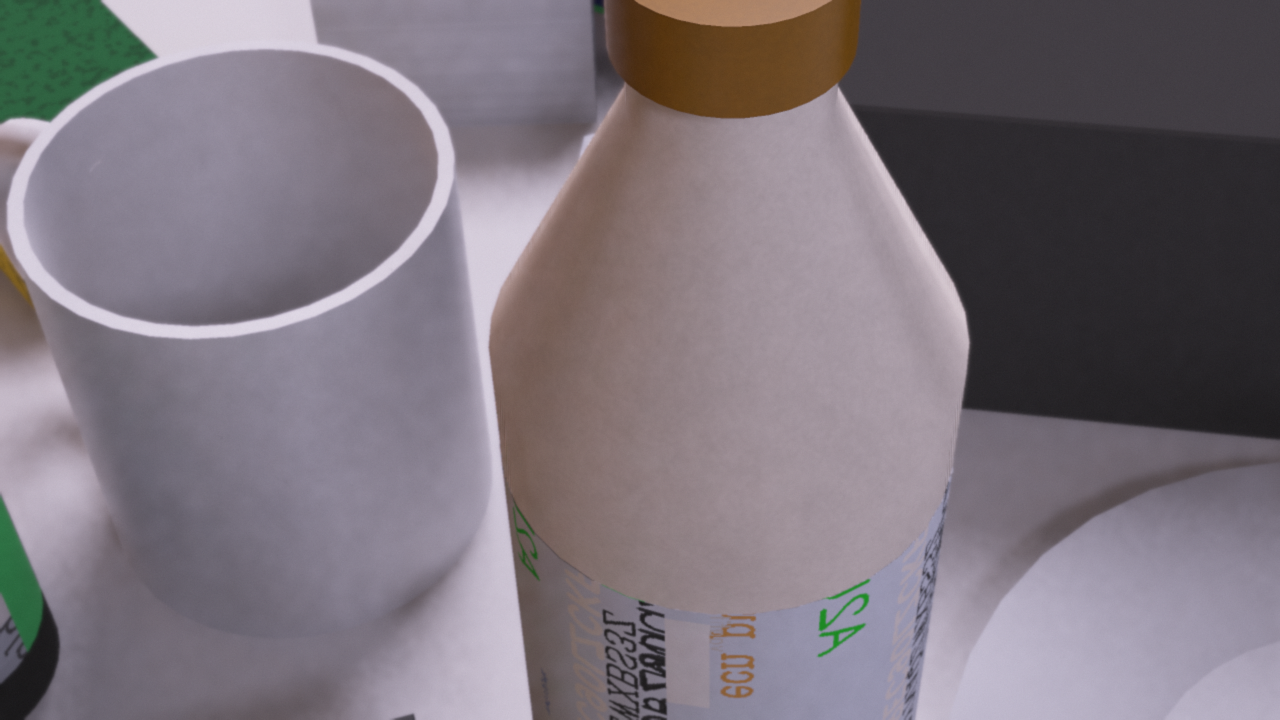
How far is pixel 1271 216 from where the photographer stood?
0.391 meters

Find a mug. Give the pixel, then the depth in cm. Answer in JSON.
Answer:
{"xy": [289, 412], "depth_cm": 35.8}

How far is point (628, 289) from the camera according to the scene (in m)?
0.237

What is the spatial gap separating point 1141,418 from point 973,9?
0.340ft

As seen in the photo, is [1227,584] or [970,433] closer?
[1227,584]

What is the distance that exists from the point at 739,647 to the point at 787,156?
2.90 inches

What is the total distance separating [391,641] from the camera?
408 mm

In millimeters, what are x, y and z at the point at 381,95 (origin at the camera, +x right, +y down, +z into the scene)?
(-53, -54, 394)

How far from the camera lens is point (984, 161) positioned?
1.286 feet

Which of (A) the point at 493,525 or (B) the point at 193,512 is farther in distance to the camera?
(A) the point at 493,525

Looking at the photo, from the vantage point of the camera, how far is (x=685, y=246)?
23.1 centimetres

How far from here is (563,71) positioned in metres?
0.508

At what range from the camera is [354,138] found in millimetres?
409

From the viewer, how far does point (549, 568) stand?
0.271m

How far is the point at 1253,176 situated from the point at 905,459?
169 mm

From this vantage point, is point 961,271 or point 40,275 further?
point 961,271

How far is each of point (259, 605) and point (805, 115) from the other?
0.216m

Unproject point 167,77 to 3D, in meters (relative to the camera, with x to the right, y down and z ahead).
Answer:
(-0.097, -0.058, 0.396)
